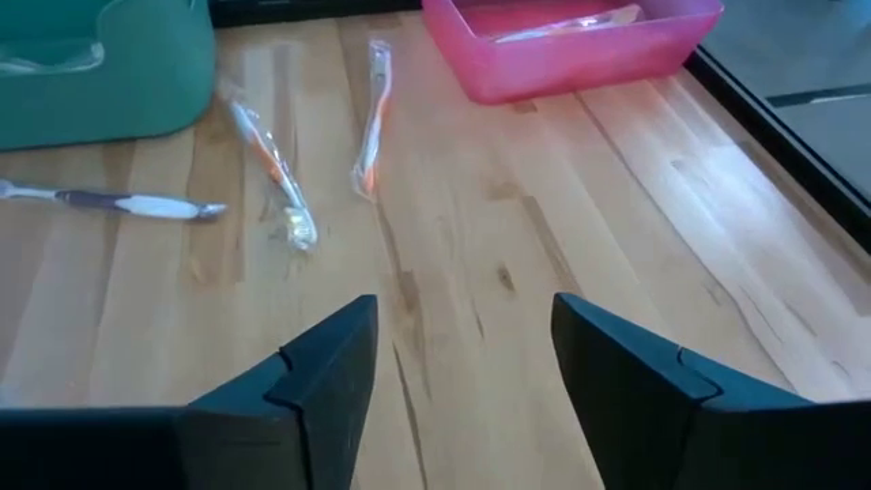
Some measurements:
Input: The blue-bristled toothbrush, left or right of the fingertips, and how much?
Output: Left by 21.3 centimeters.
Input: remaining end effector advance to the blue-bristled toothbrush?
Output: 21.2 centimeters.
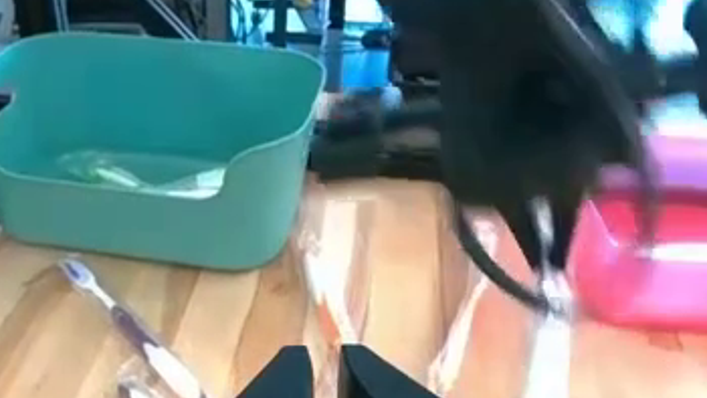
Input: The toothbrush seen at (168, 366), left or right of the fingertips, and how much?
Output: Left by 8.1 centimeters.
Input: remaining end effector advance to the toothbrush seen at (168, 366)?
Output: 28.4 centimeters.
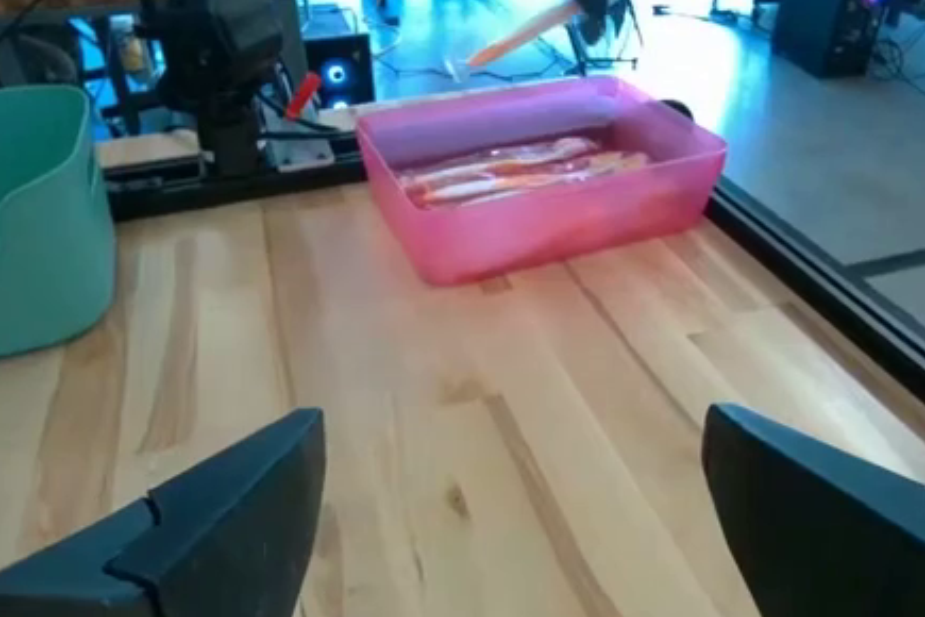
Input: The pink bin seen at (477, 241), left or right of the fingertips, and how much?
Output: Left by 0.4 centimeters.
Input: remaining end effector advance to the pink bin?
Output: 37.4 centimeters.
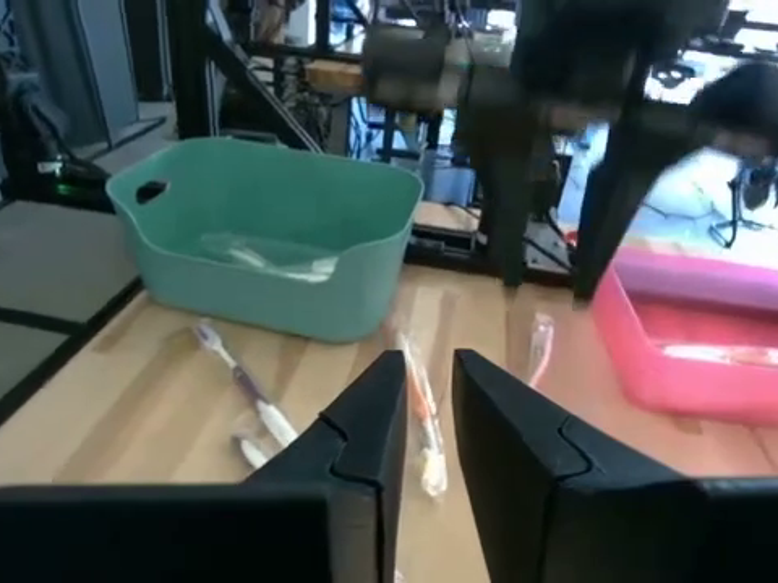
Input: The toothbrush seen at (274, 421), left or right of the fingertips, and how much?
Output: Left by 9.9 centimeters.
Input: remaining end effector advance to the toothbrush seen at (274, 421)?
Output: 24.6 centimeters.
